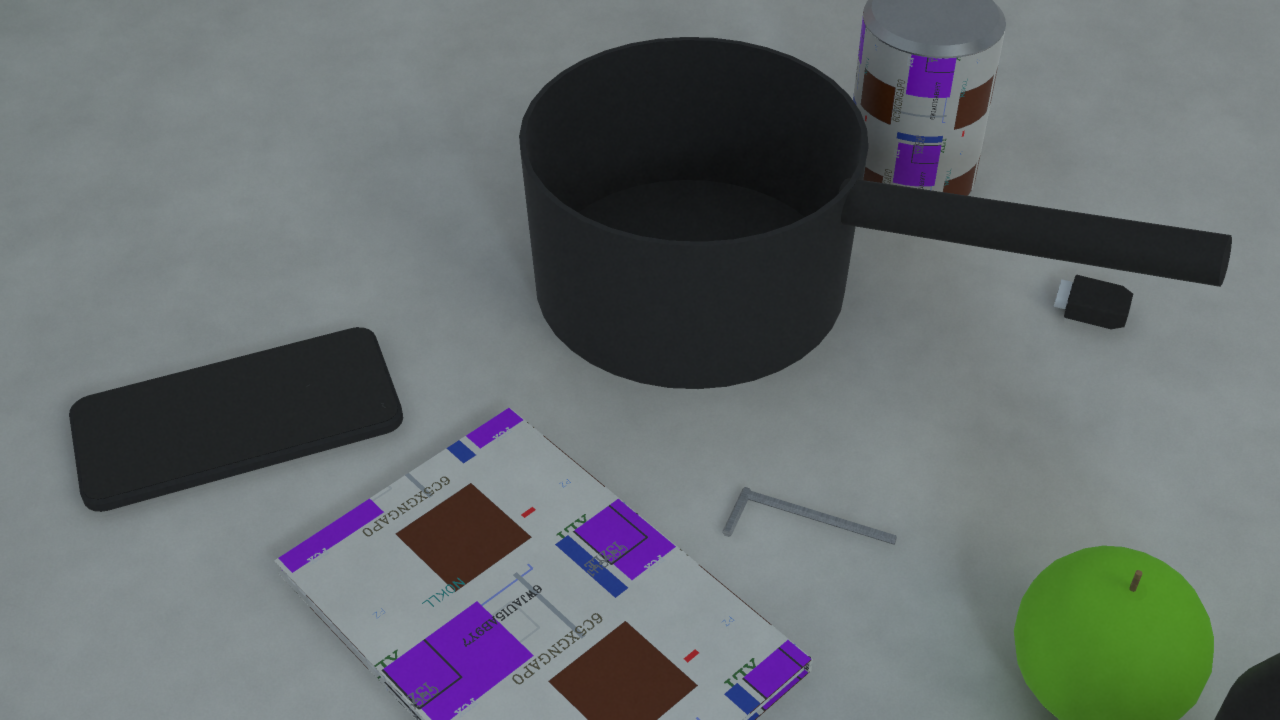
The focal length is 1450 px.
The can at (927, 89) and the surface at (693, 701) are 347 millimeters apart.
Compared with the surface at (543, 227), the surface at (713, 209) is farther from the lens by 115 millimeters.
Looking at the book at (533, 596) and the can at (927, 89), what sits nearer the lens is the book.
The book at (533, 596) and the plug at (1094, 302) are 330 millimeters apart.
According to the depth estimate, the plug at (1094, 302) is 738 millimeters from the camera.
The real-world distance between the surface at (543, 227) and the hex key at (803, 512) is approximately 183 millimeters.
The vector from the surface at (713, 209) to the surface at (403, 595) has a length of 301 millimeters.
